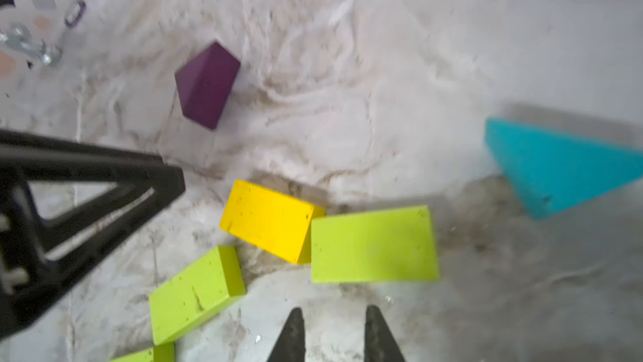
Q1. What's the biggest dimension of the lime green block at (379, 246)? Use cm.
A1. 5.9 centimetres

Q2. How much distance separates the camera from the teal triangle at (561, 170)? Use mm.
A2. 104 millimetres

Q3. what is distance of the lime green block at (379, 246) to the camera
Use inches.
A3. 5.3 inches

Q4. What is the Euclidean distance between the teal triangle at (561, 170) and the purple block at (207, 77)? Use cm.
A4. 21.0 centimetres

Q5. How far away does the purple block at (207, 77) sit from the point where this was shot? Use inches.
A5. 8.2 inches

